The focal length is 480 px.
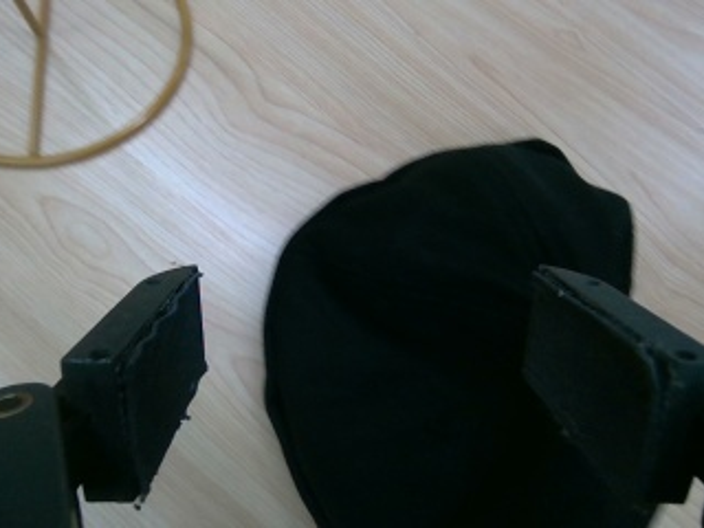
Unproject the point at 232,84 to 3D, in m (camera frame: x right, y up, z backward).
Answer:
(-0.067, 0.101, -0.264)

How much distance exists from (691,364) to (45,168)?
10.69 inches

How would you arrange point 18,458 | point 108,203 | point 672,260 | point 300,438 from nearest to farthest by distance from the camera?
1. point 18,458
2. point 300,438
3. point 108,203
4. point 672,260

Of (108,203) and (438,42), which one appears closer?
(108,203)

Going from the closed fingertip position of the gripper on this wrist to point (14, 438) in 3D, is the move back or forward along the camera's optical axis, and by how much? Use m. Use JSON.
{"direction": "back", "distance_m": 0.058}

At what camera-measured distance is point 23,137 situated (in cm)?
23.8

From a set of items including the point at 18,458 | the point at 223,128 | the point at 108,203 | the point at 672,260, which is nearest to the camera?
the point at 18,458

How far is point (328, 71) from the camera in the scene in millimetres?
275

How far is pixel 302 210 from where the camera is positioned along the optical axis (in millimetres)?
250

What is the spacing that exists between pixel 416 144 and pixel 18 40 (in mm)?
228

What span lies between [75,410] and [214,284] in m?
0.173

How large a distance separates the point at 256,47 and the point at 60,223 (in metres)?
0.145

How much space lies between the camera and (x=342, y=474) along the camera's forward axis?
0.198 meters

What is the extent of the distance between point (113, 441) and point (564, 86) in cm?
31.4

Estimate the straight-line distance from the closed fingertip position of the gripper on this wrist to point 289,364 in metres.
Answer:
0.107

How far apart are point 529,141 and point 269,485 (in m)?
0.227

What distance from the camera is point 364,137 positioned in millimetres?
268

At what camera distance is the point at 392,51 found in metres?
0.286

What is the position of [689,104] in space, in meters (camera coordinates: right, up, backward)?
(0.210, 0.100, -0.309)

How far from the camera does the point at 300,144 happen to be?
26.1cm

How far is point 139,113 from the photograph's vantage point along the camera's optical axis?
9.89 inches

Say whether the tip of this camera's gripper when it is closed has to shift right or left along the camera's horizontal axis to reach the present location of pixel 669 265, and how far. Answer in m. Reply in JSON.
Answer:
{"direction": "right", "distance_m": 0.175}

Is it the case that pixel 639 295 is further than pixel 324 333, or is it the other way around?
pixel 639 295

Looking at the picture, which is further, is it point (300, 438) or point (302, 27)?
point (302, 27)

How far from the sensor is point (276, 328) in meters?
0.214

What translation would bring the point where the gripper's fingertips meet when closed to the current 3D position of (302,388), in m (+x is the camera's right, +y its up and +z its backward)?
(-0.024, -0.047, -0.093)

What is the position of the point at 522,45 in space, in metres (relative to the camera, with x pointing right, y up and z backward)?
(0.105, 0.136, -0.302)
